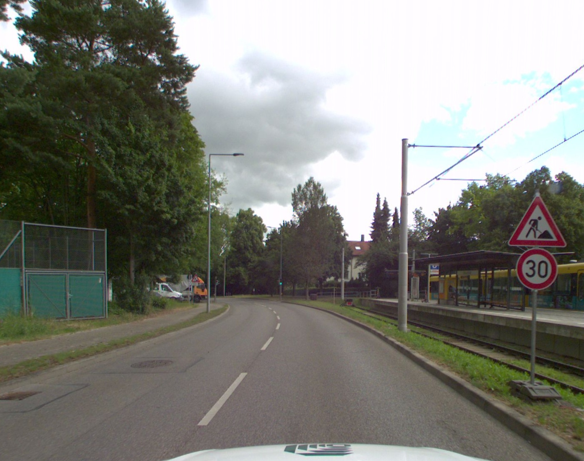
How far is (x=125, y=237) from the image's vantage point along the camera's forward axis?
79.5 feet

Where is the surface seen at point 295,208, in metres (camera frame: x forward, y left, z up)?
(48.70, -0.56, 2.36)

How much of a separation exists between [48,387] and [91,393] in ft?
3.35

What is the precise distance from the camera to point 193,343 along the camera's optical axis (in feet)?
39.2

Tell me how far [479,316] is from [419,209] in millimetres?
48164

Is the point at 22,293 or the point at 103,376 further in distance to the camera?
the point at 22,293

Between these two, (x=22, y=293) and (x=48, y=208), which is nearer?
(x=22, y=293)

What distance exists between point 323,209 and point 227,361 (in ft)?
134

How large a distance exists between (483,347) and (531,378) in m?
6.79

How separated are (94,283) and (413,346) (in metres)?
14.5

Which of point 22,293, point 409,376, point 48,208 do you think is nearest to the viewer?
point 409,376

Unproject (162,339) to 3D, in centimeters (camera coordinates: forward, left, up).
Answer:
(1291, 413, -345)

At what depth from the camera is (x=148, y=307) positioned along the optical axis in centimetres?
2119

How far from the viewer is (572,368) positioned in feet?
32.0

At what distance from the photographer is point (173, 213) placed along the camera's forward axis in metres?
20.2

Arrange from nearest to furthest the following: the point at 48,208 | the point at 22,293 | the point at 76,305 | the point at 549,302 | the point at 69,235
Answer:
the point at 22,293
the point at 76,305
the point at 549,302
the point at 69,235
the point at 48,208

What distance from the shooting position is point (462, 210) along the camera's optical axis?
2094 inches

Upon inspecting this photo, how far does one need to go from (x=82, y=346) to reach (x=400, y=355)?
313 inches

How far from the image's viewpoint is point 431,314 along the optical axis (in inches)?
972

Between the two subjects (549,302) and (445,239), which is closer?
(549,302)

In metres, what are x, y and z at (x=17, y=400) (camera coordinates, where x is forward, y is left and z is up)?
(5.75, 3.92, -2.42)

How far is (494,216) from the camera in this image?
42801 millimetres

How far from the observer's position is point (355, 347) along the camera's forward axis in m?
10.5
